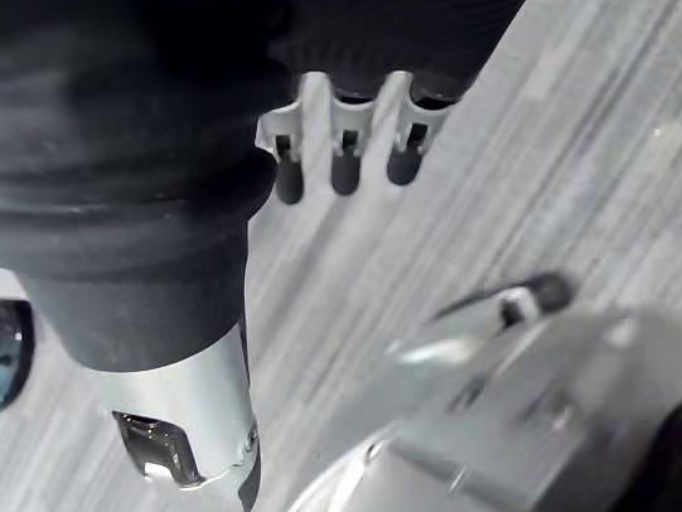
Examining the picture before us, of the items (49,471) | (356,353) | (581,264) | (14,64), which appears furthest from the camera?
(49,471)

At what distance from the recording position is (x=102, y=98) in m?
0.038

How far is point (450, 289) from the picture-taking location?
57.8 cm

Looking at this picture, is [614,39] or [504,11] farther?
[614,39]

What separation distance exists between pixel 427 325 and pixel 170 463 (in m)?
0.554

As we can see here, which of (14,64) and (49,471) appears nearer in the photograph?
(14,64)

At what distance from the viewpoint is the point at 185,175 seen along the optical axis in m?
0.046

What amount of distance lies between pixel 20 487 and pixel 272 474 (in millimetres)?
685

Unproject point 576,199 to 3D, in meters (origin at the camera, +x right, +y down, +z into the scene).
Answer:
(0.334, -0.080, 0.527)

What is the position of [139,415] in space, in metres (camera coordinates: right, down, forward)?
(-0.031, 0.024, 0.059)

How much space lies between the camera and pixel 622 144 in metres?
0.513

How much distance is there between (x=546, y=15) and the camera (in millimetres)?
568

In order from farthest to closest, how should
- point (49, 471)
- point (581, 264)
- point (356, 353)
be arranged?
point (49, 471)
point (356, 353)
point (581, 264)

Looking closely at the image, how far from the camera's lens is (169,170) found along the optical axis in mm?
44

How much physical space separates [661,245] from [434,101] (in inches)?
21.30

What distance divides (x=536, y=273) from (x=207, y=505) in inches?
21.95

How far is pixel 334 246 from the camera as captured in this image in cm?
66.2

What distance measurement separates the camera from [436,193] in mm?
602

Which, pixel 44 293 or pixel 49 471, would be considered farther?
pixel 49 471

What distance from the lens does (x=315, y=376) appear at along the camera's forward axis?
0.649m

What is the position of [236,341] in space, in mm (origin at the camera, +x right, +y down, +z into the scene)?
(-17, 14, 62)

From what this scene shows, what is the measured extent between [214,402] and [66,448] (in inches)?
41.49

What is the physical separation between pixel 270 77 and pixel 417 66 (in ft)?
0.112
